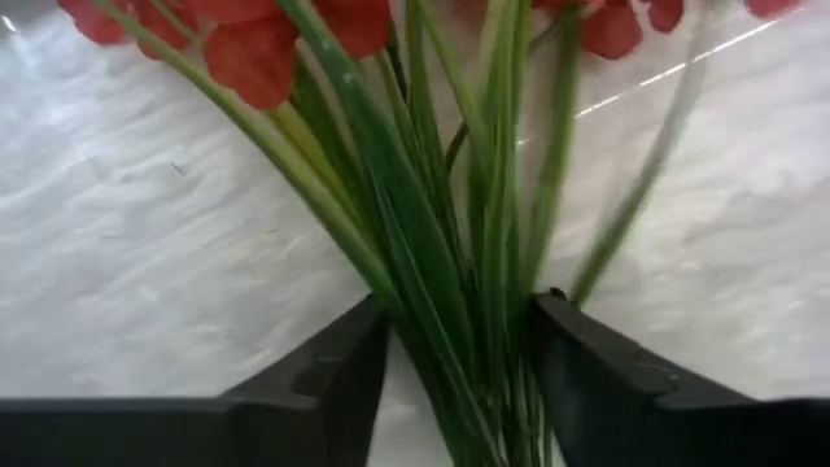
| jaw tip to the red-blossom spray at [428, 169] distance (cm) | 3.8 |
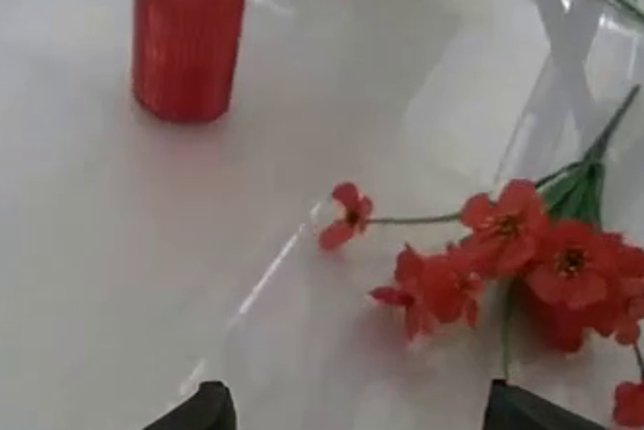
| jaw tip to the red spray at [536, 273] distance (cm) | 16.0 |
